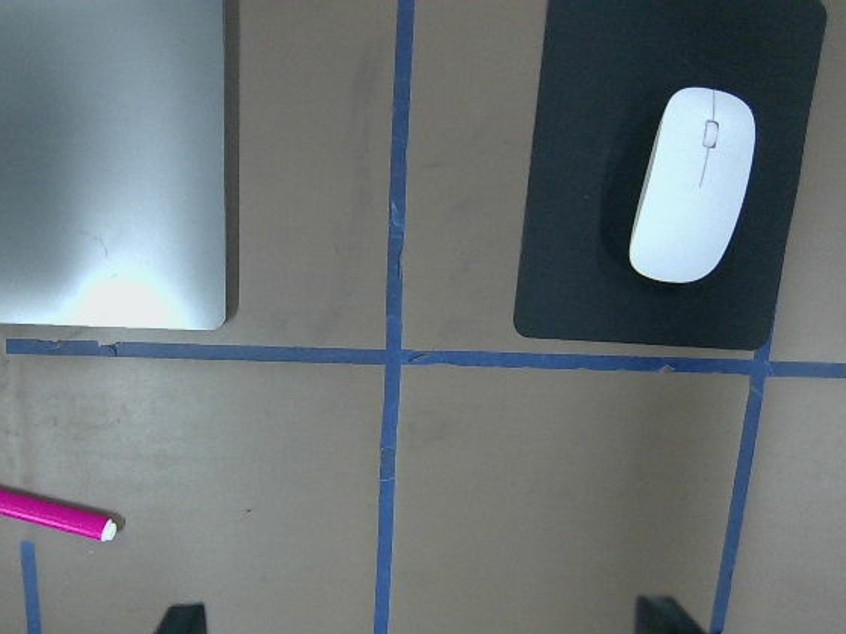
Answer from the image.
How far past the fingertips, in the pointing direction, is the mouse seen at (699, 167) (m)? 0.258
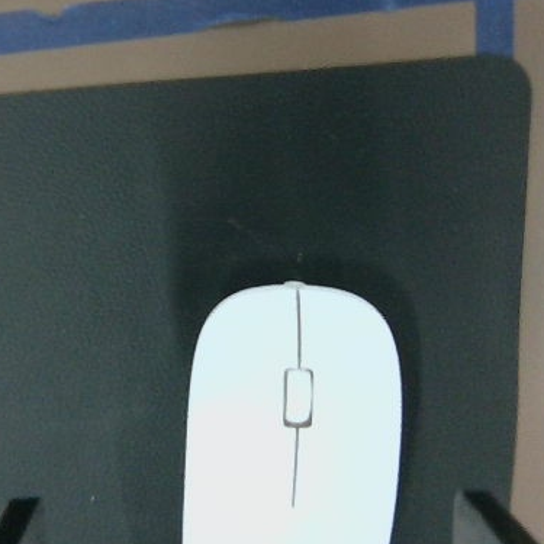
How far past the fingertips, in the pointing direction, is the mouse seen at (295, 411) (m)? 0.017
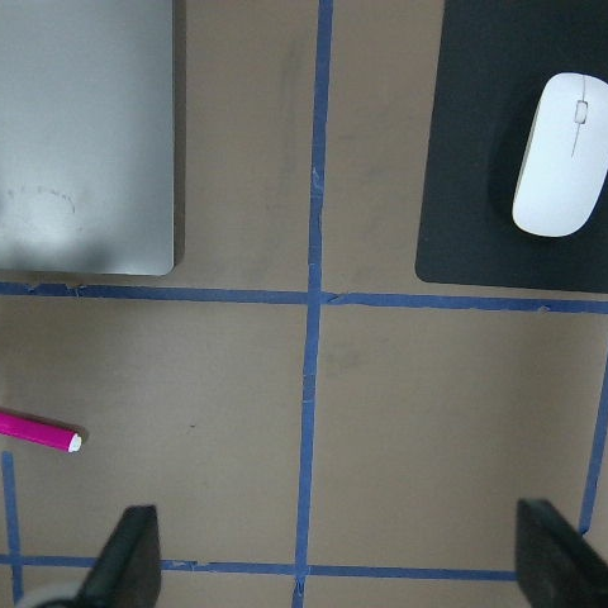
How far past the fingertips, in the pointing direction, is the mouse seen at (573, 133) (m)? 0.256
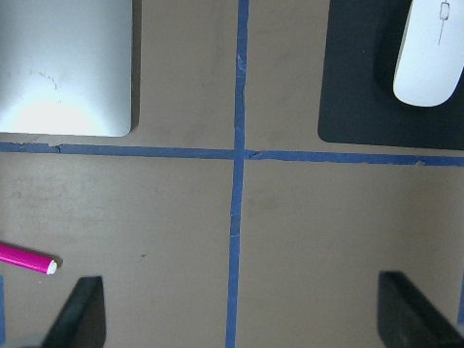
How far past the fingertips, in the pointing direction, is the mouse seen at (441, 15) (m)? 0.251
